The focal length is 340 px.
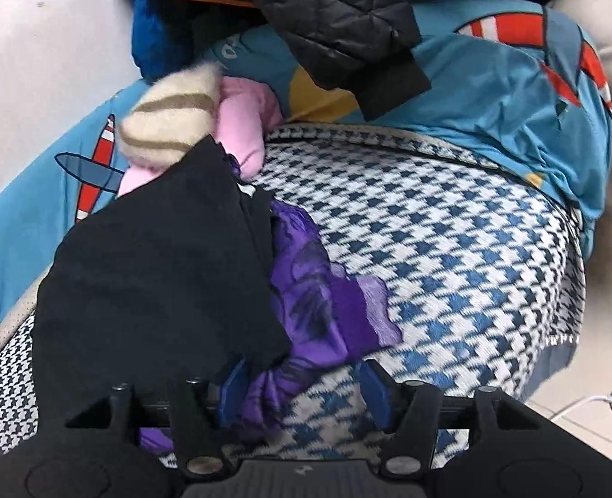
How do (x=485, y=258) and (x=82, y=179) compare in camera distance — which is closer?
(x=485, y=258)

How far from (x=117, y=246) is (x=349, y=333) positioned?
0.665 feet

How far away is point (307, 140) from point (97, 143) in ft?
1.19

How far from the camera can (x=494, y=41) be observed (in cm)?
22.3

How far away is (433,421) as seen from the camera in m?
0.07

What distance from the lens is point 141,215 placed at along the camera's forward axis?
266 millimetres

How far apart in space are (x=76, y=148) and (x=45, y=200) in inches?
3.99

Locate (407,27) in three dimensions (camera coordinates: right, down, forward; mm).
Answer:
(82, -185, 226)

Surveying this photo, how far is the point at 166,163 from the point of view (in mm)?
381

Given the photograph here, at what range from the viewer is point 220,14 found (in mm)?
455

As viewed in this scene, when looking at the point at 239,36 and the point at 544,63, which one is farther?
the point at 239,36

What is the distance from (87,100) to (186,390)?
663mm

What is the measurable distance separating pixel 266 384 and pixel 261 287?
0.05 meters

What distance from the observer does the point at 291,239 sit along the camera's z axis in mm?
233

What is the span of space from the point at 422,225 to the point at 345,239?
66 mm

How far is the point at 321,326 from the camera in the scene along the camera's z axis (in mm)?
187

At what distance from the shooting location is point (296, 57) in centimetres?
25.7

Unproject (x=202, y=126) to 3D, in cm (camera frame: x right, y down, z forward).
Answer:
(-12.5, -15.2, 38.1)

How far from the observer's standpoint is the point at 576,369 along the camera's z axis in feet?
1.39

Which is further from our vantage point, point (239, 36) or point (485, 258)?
point (239, 36)

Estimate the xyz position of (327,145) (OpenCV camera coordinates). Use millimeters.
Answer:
(27, -133, 418)

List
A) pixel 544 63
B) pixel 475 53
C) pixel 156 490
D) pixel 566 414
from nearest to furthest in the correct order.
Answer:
pixel 156 490
pixel 544 63
pixel 475 53
pixel 566 414

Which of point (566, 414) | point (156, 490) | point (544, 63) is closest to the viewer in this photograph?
point (156, 490)
